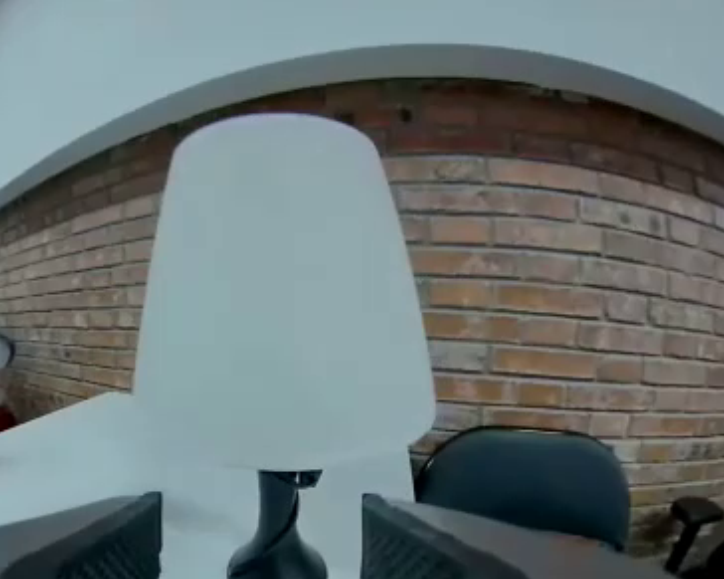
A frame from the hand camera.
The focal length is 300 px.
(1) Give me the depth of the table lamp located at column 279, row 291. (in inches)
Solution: Around 5.1 inches.
